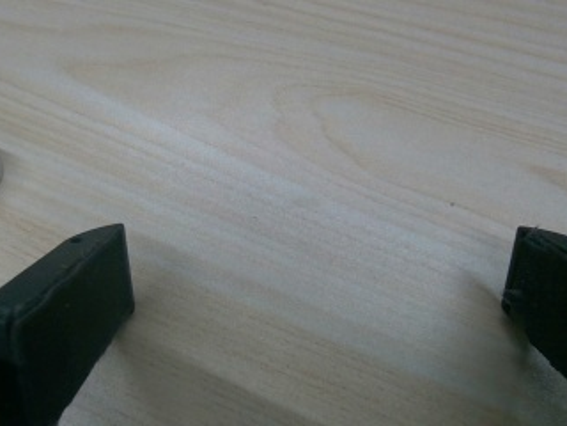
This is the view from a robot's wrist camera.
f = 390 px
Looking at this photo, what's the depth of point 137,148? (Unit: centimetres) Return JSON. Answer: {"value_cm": 11.8}
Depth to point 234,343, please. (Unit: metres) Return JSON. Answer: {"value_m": 0.092}
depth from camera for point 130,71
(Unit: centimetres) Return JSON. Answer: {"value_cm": 13.3}
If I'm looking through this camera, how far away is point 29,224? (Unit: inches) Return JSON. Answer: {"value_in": 4.2}
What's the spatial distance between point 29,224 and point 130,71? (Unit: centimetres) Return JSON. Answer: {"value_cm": 6.1}
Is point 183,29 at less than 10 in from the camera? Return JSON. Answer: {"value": true}
